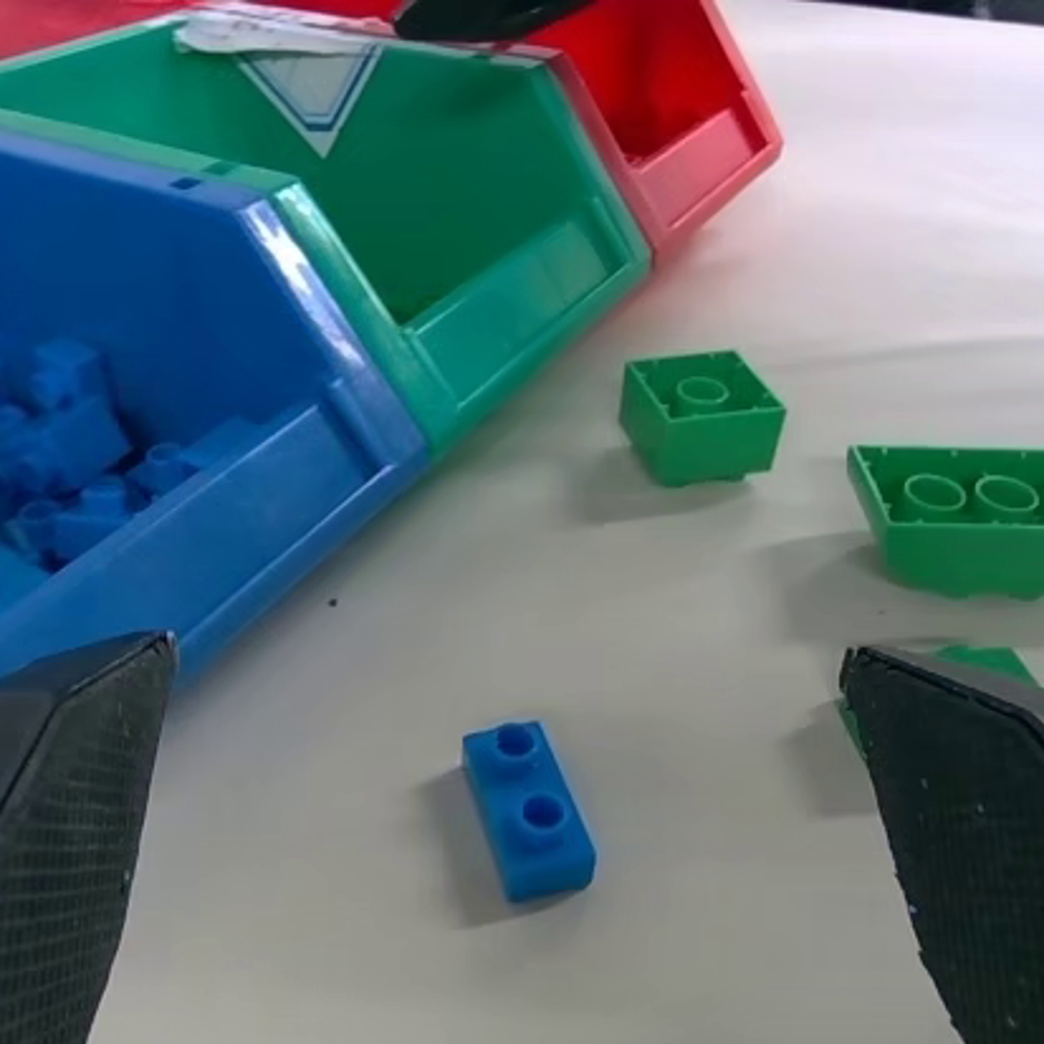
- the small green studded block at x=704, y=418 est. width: 0.042 metres
